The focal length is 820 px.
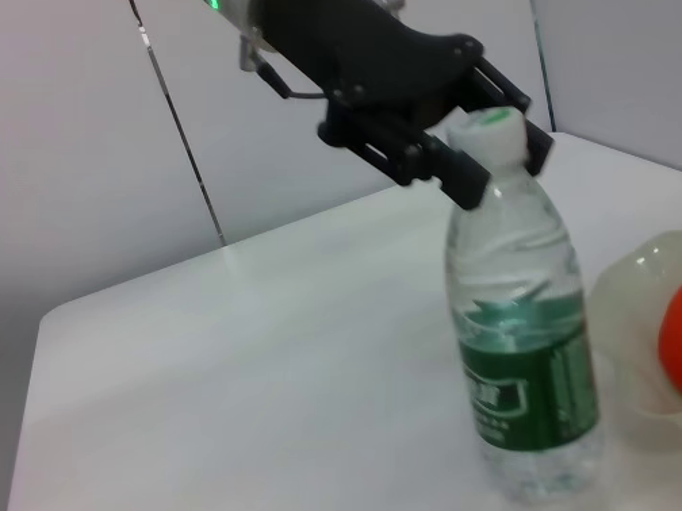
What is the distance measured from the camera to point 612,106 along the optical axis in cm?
80.6

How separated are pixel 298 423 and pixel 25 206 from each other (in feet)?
1.420

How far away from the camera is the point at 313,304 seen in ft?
2.269

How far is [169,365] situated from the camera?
66.3cm

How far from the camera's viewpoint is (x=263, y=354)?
634 millimetres

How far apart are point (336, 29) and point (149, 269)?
563 millimetres

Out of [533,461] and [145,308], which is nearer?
[533,461]

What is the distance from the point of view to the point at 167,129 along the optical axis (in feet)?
2.749

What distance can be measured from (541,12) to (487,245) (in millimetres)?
603

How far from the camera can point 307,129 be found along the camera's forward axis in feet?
2.879

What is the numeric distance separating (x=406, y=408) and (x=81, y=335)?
1.237ft

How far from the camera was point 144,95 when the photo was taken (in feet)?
2.694

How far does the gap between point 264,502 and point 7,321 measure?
1.615 feet

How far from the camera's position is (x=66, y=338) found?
770mm

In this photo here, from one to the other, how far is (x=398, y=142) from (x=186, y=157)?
0.541 metres

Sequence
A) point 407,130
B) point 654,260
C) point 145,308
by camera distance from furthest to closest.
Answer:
1. point 145,308
2. point 654,260
3. point 407,130

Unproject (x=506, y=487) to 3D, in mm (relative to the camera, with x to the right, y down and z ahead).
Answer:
(87, 121, 423)

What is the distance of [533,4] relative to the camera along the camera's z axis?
0.885 meters

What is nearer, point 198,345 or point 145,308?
point 198,345

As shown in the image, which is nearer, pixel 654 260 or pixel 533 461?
pixel 533 461

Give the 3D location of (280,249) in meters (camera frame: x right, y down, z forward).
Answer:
(-0.061, -0.006, 0.833)

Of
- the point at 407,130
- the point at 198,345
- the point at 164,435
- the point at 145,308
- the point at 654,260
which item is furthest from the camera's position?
the point at 145,308

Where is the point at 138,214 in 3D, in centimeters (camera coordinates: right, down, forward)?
(-20.8, -4.2, 86.0)
